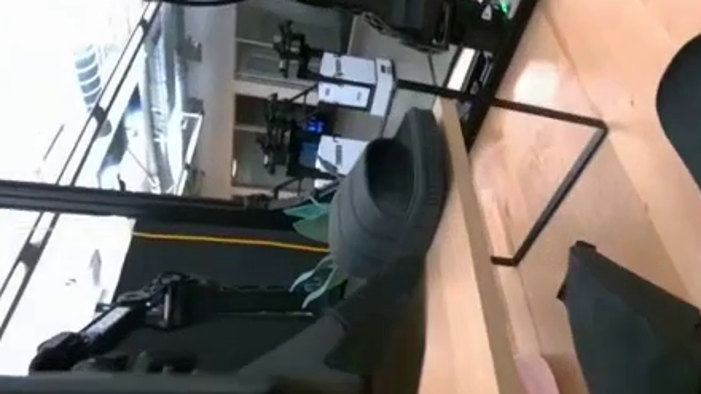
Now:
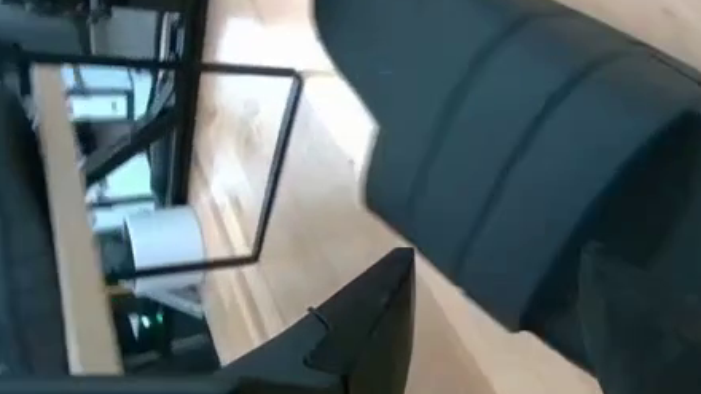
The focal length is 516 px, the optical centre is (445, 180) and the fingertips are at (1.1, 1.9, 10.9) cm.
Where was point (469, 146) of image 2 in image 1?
out of view
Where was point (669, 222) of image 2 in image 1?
out of view
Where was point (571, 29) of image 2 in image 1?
out of view
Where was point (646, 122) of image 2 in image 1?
out of view
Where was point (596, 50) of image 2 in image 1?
out of view
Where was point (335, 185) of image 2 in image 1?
[622, 221]
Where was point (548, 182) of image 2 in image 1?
out of view
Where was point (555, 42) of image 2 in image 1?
out of view
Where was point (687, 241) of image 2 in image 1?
out of view
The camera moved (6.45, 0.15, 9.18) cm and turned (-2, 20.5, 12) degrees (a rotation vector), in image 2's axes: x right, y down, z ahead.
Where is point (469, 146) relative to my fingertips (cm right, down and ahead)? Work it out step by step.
In image 1: out of view, so can't triangulate
Estimated depth ≈ 14.7 cm
Right of the camera = (x − centre x) × depth ÷ focal length = (469 − 445) × 14.7 ÷ 516 = 0.7 cm
Down from the camera = (y − centre y) × depth ÷ focal length = (146 − 180) × 14.7 ÷ 516 = -1.0 cm
Offset = (right, down, depth) − fingertips = (0.7, -1.0, 14.7) − (1.1, 1.9, 10.9) = (-0.4, -2.9, 3.8) cm
Would closing now pinch that exact spot? no
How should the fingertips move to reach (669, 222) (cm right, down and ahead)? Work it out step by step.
In image 1: out of view, so can't triangulate
Estimated depth ≈ 12.9 cm
Right of the camera = (x − centre x) × depth ÷ focal length = (669 − 445) × 12.9 ÷ 516 = 5.6 cm
Down from the camera = (y − centre y) × depth ÷ focal length = (222 − 180) × 12.9 ÷ 516 = 1.1 cm
Offset = (right, down, depth) − fingertips = (5.6, 1.1, 12.9) − (1.1, 1.9, 10.9) = (4.5, -0.8, 2.0) cm
Would closing now pinch that exact spot? no
